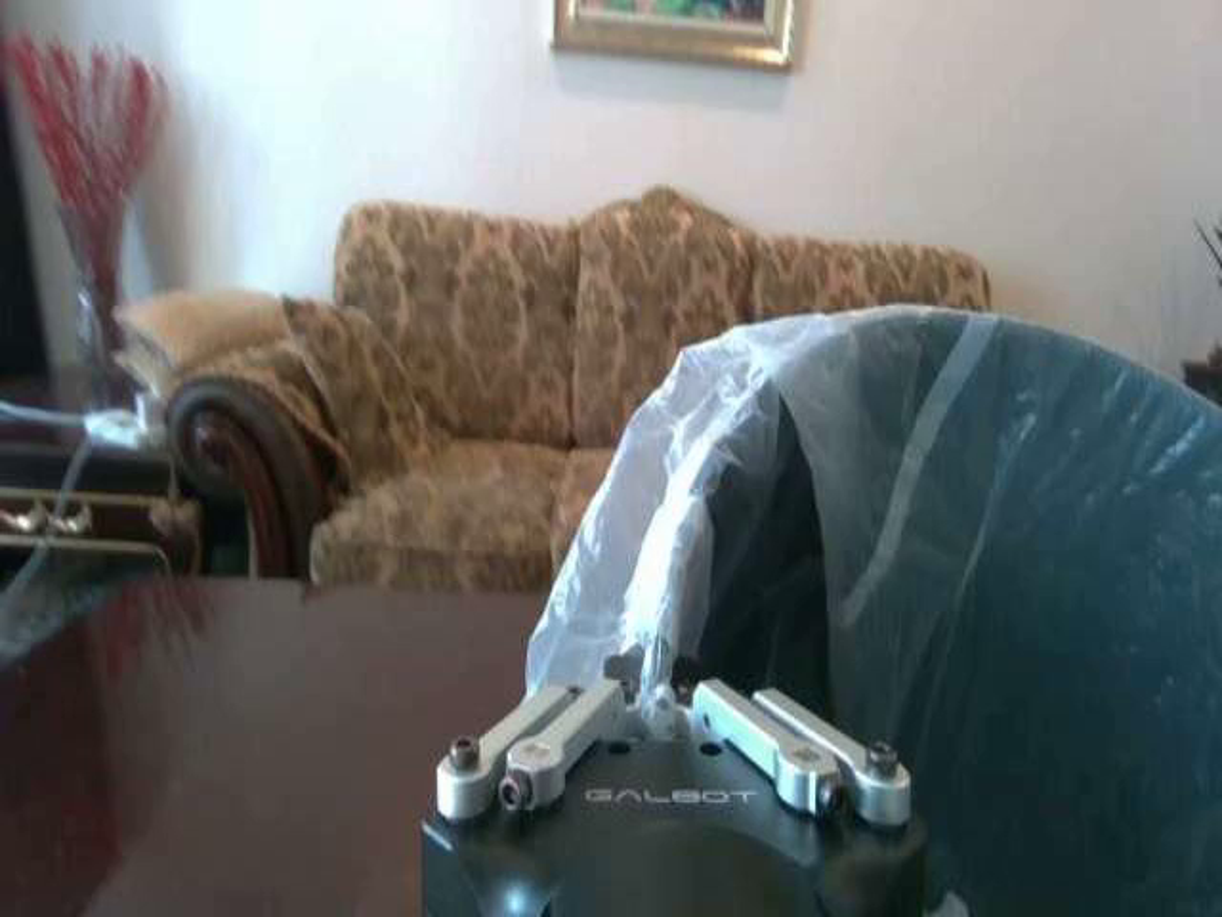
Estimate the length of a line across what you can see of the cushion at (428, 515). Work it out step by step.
Actual size ≈ 49.8 cm
Opposite edges: (331, 515), (550, 515)
Size in pixels = 550 − 331 = 219 px
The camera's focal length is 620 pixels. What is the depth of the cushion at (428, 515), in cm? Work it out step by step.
Depth = focal length × actual size ÷ size in pixels = 620 × 49.8 ÷ 219 = 141.0 cm
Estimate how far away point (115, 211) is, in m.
2.001
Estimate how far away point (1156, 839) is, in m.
0.235
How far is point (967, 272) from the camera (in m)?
1.920
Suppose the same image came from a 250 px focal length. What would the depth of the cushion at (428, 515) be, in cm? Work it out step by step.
Depth = focal length × actual size ÷ size in pixels = 250 × 49.8 ÷ 219 = 56.8 cm
